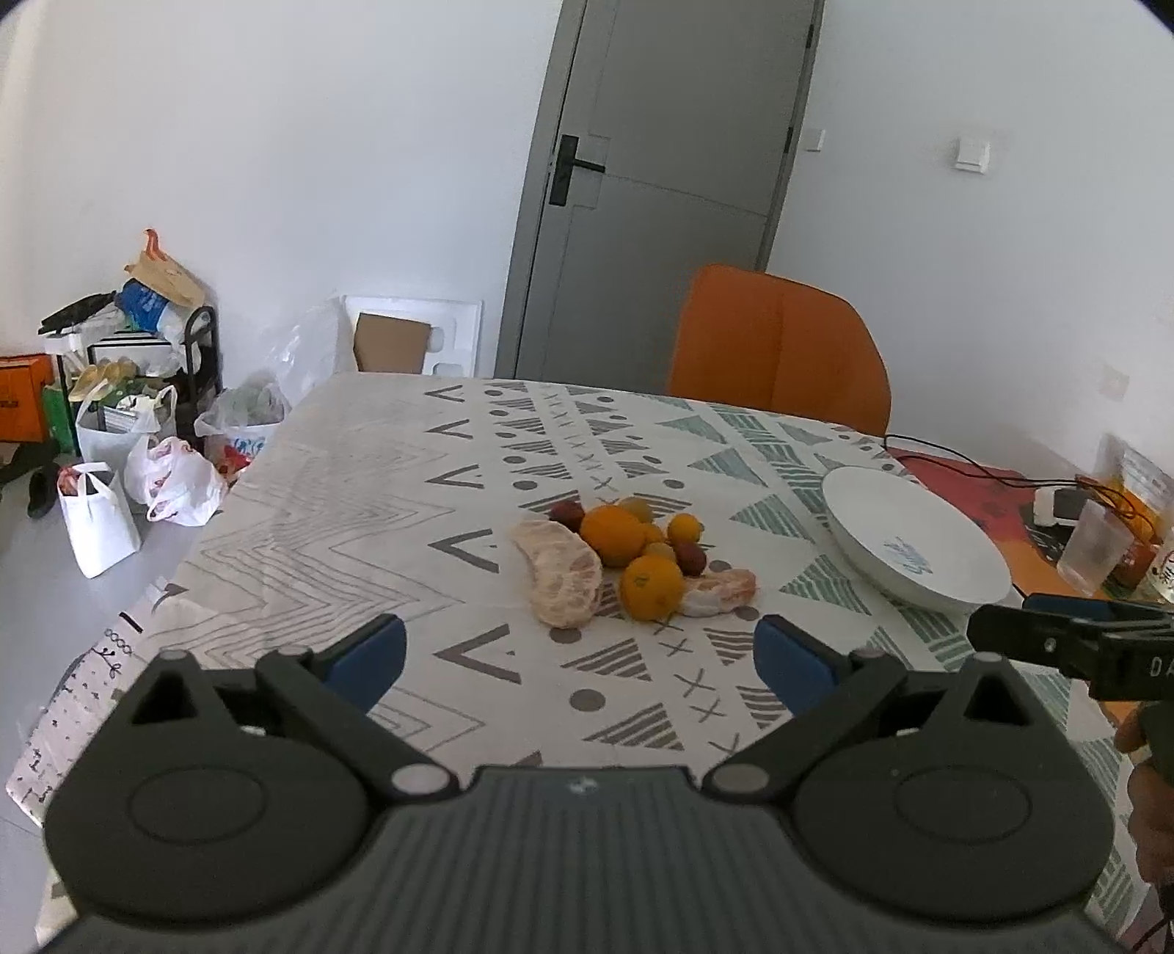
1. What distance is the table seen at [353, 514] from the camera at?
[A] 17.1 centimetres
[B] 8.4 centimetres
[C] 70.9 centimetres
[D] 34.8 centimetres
D
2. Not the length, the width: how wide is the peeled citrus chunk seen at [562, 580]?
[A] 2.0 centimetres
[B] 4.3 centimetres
B
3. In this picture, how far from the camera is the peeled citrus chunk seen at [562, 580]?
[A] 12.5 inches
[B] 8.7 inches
A
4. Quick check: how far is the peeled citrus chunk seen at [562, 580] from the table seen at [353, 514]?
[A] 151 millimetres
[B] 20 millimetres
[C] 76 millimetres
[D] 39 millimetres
A
